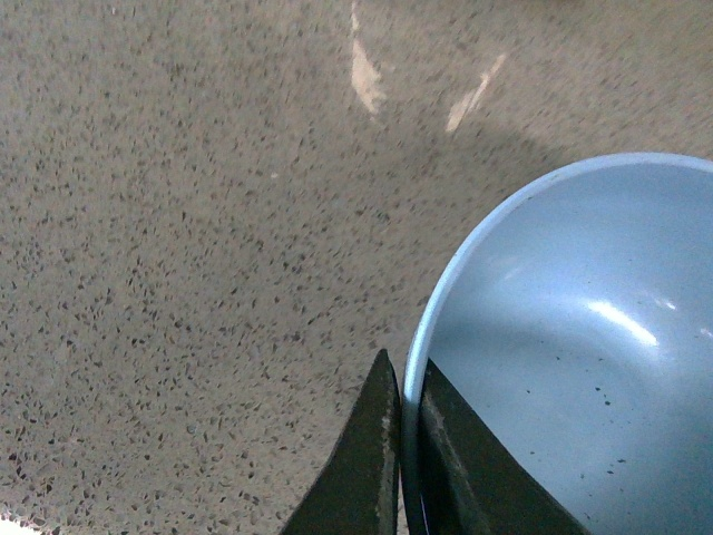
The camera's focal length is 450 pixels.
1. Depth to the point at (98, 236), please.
about 17.4cm
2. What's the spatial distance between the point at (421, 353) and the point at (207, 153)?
about 14.2cm
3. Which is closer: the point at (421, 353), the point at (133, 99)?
the point at (421, 353)
